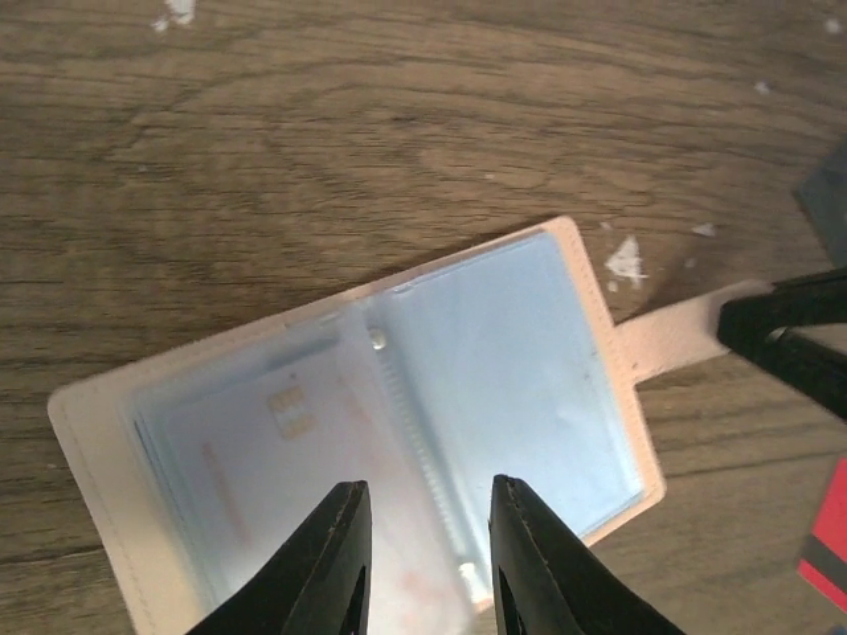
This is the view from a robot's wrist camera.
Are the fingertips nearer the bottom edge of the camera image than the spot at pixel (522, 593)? no
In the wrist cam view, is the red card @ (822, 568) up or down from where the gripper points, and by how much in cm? down 10.8 cm
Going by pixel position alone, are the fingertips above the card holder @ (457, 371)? no
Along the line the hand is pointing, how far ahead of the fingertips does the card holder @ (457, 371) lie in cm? about 6.2 cm
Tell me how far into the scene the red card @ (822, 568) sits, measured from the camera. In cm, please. about 20.9 cm
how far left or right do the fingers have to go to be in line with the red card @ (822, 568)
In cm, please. right 16.0 cm
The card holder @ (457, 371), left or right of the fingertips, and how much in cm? right 0.8 cm
